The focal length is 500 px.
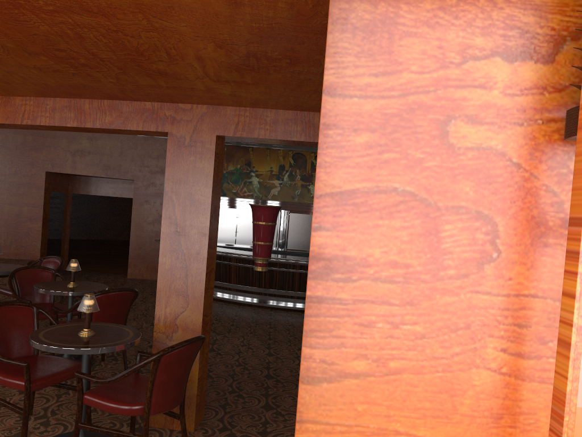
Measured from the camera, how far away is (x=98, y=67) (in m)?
2.66

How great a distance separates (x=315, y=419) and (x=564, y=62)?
0.80m

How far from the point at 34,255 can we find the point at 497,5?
12.4 m

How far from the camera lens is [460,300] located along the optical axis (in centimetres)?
94

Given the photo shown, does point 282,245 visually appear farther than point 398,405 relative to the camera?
Yes

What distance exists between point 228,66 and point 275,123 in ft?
3.18

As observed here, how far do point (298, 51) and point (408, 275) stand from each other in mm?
1470

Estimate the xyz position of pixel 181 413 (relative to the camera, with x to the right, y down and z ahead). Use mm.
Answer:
(-669, 1144, 3064)

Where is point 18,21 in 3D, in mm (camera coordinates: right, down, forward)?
(-1100, -823, 2034)

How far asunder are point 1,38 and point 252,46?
1166 millimetres

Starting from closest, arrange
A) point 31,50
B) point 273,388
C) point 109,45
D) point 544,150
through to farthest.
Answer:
point 544,150, point 109,45, point 31,50, point 273,388

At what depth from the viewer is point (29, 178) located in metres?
11.5

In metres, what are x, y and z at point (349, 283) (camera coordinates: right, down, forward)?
(0.11, 0.11, 0.94)

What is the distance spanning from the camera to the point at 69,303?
469 cm

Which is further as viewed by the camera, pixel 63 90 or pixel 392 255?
pixel 63 90

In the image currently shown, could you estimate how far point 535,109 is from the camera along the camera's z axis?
0.92 meters

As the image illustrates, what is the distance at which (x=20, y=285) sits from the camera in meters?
4.96

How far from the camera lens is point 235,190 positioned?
12907mm

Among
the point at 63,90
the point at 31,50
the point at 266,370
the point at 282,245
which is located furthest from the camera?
the point at 282,245

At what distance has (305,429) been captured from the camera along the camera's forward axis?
3.10 feet

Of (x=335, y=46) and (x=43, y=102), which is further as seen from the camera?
(x=43, y=102)

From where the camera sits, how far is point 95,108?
140 inches

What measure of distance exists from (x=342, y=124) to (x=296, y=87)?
1.90m
